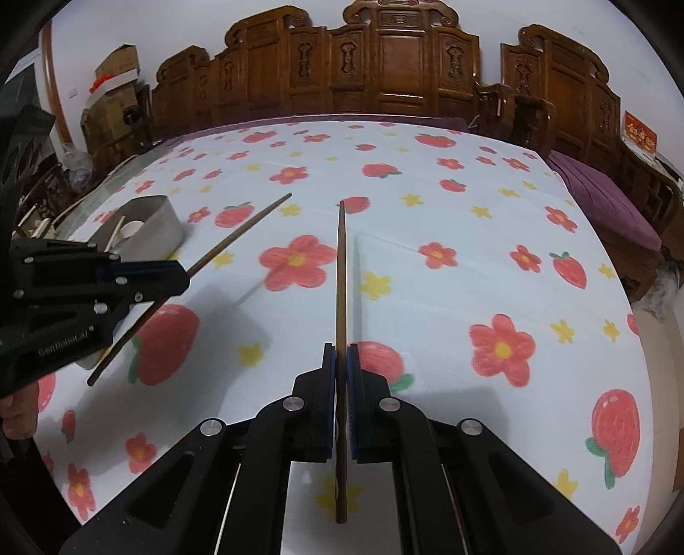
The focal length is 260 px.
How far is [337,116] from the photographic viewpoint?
3.173 ft

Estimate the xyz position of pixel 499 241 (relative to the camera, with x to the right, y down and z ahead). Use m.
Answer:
(0.159, -0.047, 0.226)

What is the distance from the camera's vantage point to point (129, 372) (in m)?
0.161

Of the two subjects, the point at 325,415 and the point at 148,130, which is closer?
the point at 325,415

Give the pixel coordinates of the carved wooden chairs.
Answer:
(385, 64)

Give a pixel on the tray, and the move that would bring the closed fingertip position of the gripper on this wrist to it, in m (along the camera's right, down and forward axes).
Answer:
(165,226), offset (-0.190, -0.103, 0.104)

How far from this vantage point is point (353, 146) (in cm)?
40.6

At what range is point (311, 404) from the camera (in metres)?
0.081

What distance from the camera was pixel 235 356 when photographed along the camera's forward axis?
6.68 inches

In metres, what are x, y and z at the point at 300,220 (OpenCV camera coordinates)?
(-0.042, -0.071, 0.267)

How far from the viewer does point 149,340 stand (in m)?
0.181

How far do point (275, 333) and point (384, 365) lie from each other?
7.9cm

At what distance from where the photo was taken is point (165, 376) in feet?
0.523

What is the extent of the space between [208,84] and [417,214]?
166.4cm

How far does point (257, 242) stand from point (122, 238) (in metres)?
0.200

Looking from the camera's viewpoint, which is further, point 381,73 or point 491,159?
point 381,73

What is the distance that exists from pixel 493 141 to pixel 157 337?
0.662 metres

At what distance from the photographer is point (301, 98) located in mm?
1041

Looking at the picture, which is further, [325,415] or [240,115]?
[240,115]
